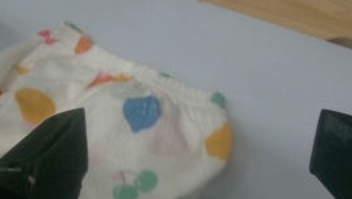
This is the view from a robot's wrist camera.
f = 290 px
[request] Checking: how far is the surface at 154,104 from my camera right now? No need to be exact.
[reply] 208 mm
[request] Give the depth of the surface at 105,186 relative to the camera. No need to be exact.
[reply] 189 mm
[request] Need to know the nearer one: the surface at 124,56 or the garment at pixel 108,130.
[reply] the garment at pixel 108,130
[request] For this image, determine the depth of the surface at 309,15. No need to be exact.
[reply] 319 mm
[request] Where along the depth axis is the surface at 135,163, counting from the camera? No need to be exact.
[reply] 200 mm
